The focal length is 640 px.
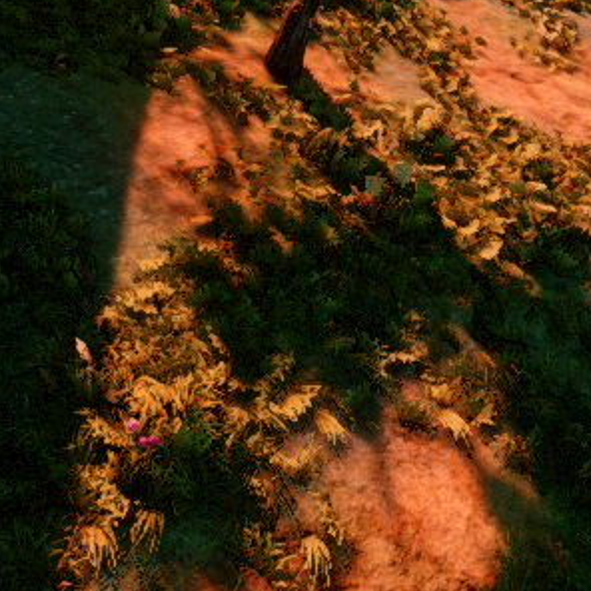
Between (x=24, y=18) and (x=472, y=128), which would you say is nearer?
(x=24, y=18)

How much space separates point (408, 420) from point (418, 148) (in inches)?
126

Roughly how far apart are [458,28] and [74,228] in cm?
712

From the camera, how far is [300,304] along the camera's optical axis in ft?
15.5

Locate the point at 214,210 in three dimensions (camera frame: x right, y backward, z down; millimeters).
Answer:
(-672, -5225, -721)

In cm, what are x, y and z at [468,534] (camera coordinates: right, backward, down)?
(104, -427, 140)

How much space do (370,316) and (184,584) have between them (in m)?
2.18

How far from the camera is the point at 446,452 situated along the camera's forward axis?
4558 millimetres

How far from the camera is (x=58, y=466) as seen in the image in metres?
3.56

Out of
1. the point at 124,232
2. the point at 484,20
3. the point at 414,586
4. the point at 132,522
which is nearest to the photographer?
the point at 132,522

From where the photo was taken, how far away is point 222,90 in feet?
20.6

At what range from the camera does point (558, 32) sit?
9.88m

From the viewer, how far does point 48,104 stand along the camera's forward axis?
535 cm

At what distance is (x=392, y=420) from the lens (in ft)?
14.8

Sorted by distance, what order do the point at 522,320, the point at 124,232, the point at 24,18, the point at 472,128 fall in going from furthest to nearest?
the point at 472,128
the point at 24,18
the point at 522,320
the point at 124,232

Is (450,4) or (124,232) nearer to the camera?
(124,232)

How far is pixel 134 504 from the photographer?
3623 millimetres

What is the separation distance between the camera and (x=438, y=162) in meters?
6.61

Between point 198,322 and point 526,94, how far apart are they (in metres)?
6.10

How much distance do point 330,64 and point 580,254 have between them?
3.50 metres

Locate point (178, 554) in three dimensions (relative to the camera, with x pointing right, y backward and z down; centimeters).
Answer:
(-61, -359, 129)

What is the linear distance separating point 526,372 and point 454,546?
4.91ft
